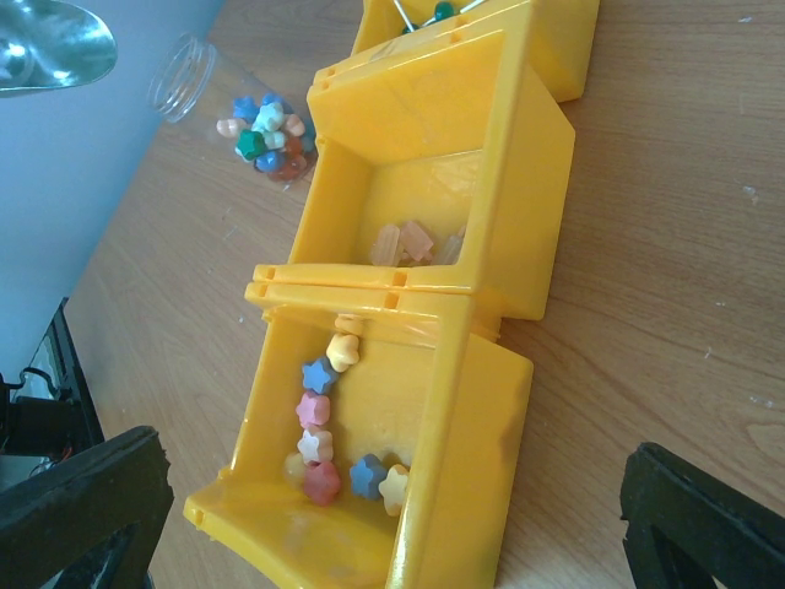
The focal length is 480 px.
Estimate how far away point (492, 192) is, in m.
0.174
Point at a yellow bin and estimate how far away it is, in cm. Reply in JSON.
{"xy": [434, 398], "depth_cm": 16.0}
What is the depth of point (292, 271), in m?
0.236
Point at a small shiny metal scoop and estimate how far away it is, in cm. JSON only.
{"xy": [55, 43], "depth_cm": 32.0}
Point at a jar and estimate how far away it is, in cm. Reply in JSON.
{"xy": [202, 92], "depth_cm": 33.3}
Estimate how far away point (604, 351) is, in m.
0.206
